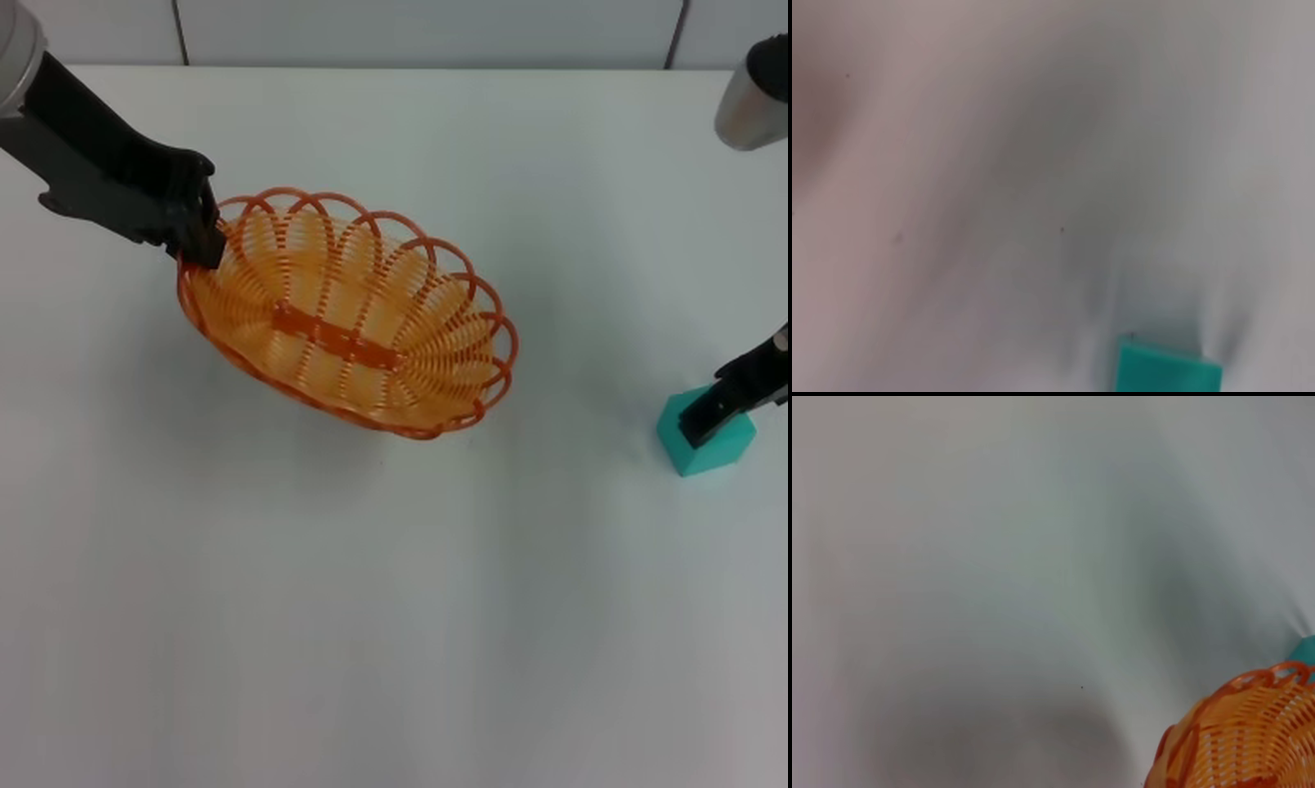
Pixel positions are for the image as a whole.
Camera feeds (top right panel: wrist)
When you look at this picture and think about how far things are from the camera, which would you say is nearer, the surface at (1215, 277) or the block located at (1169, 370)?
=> the block located at (1169, 370)
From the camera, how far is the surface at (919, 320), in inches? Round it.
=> 9 inches
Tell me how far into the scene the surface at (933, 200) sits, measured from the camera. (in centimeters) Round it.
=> 24 centimeters
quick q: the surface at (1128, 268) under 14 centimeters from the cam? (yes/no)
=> no
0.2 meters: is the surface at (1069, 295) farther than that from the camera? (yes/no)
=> yes
